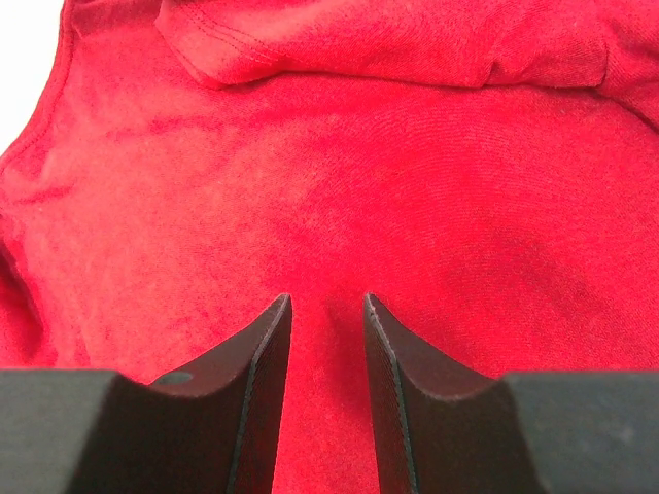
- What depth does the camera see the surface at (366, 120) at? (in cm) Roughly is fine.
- 18 centimetres
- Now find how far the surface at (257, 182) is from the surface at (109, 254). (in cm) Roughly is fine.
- 11 centimetres
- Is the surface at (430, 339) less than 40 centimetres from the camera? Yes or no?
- yes
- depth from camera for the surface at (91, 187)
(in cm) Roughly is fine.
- 25 centimetres
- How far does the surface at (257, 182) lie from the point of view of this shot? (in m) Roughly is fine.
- 0.20 metres
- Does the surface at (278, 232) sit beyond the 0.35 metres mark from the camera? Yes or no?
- no
